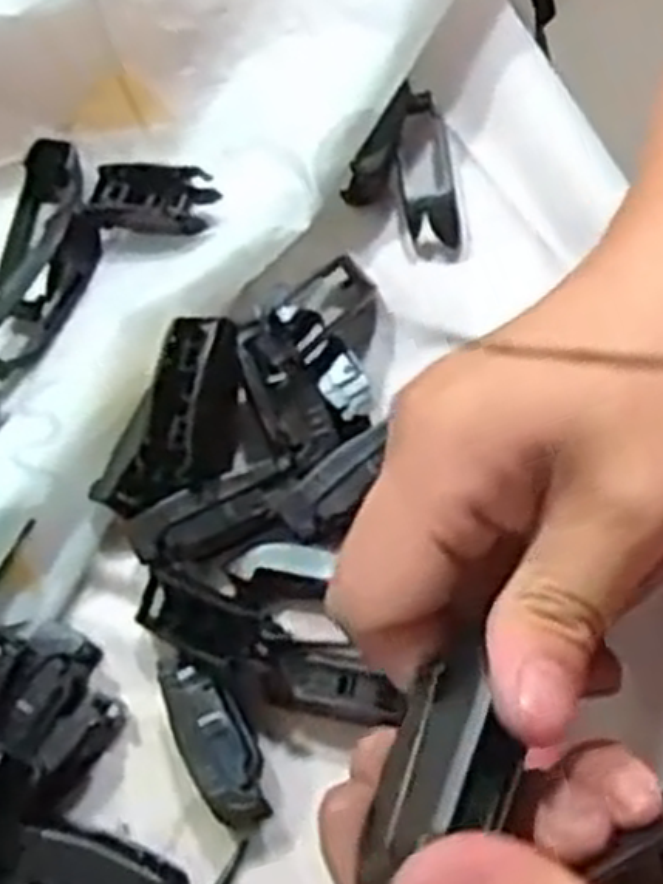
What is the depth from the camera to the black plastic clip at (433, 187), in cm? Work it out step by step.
Edges: (413, 98), (441, 261)
Physical span parallel to the image plane ≈ 5.2 cm
Span in the image = √((441 − 413)² + (261 − 98)²) = 165 px
Focal length ≈ 1180 px
Distance = focal length × physical span ÷ span in the image = 1180 × 5.2 ÷ 165 = 37.2 cm
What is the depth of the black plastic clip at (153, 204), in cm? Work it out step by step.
Edges: (92, 191), (218, 199)
Physical span parallel to the image plane ≈ 3.8 cm
Span in the image = √((218 − 92)² + (199 − 191)²) = 126 px
Distance = focal length × physical span ÷ span in the image = 1180 × 3.8 ÷ 126 = 35.6 cm
